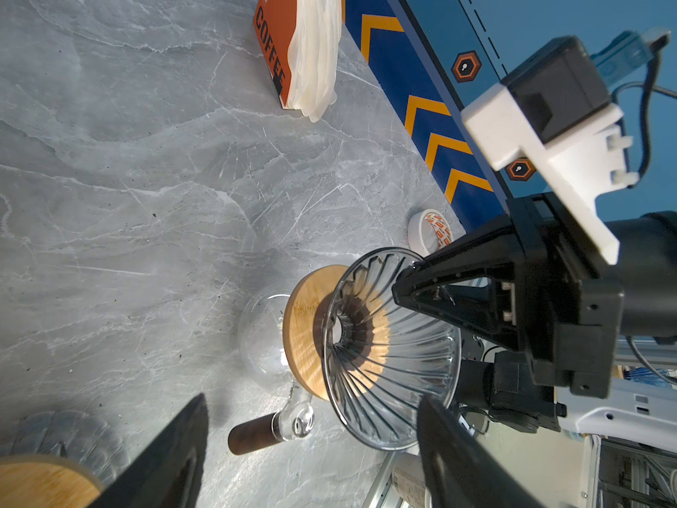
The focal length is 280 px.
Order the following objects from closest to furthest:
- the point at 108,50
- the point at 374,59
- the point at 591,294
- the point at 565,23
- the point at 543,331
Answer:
the point at 591,294 → the point at 543,331 → the point at 108,50 → the point at 565,23 → the point at 374,59

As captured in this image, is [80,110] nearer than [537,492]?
Yes

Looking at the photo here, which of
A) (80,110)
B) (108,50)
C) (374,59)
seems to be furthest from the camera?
(374,59)

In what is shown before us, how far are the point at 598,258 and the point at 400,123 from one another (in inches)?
18.12

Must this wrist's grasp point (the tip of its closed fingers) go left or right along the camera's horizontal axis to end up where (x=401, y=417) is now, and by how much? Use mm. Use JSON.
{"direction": "right", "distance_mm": 49}

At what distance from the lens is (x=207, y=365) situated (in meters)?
0.274

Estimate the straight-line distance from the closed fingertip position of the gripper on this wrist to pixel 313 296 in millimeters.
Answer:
126

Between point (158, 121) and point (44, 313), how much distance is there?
0.198 meters

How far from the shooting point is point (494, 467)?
6.9cm

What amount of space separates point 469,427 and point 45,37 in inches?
28.25

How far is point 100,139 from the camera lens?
251 mm

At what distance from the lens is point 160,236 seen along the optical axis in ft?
0.881

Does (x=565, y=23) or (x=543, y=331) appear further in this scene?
(x=565, y=23)

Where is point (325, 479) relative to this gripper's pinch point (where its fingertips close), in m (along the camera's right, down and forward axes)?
(-0.008, 0.191, 0.233)

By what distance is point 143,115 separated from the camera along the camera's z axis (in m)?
0.278

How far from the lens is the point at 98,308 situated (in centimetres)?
23.1

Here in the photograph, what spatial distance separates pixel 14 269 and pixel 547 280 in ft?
1.196

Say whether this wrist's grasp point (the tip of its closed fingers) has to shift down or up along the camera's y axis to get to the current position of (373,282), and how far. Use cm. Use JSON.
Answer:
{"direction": "up", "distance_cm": 2.9}

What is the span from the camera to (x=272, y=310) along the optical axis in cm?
32.5

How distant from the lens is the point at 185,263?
0.912 ft

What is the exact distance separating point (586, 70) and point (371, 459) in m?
0.405

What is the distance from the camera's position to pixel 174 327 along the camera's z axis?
0.263 m

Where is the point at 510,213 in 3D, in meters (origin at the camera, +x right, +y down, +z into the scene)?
(0.106, -0.024, 0.188)

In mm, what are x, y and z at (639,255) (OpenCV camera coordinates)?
(142, 0, 148)

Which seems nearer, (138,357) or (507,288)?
(507,288)

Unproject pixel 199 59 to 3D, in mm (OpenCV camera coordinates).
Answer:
(-168, -219, 326)

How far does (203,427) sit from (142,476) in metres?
0.026
